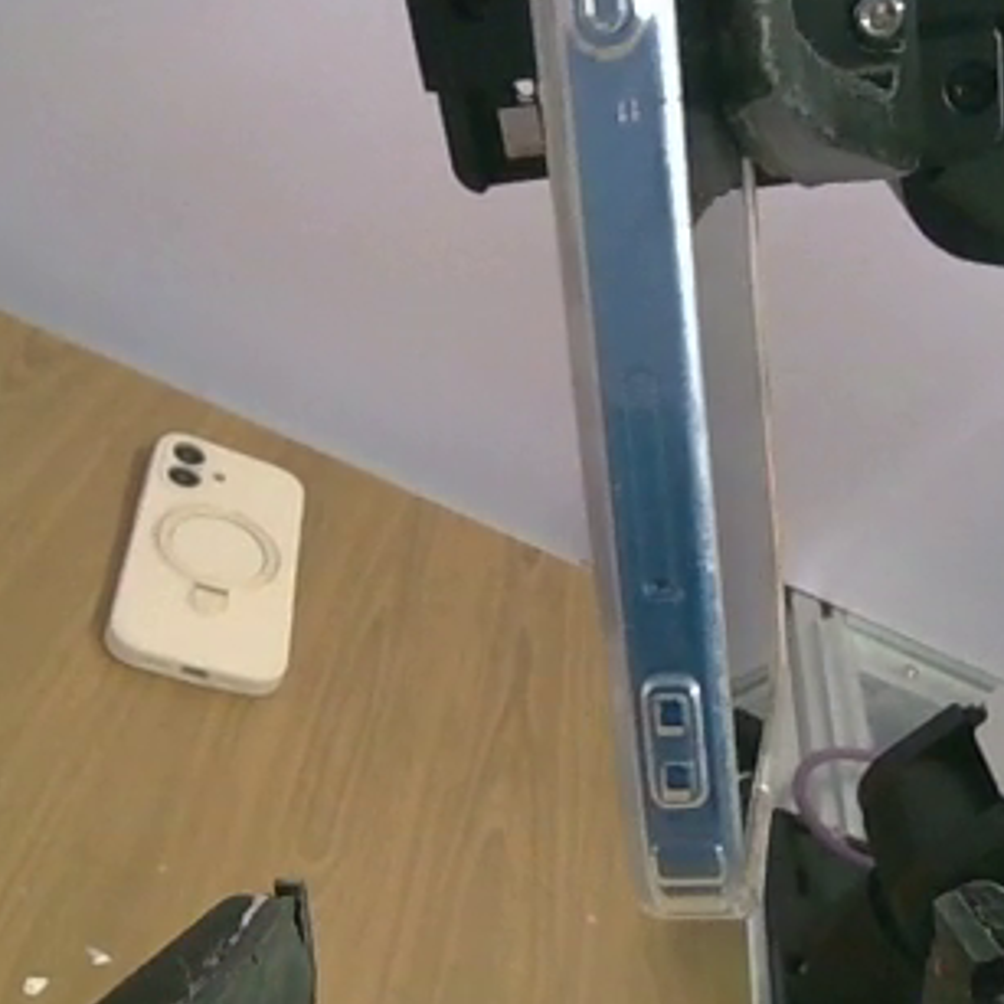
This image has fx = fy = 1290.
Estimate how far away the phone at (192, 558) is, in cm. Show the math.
True size ≈ 7.3 cm
Opposite edges: (130, 543), (292, 584)
Size in pixels = √((292 - 130)² + (584 - 543)²) = 167 px
Depth = focal length × true size / size in pixels = 1290 × 7.3 / 167 = 56.4 cm
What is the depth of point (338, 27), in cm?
64.4
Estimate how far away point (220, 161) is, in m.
0.68
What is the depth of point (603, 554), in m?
0.11
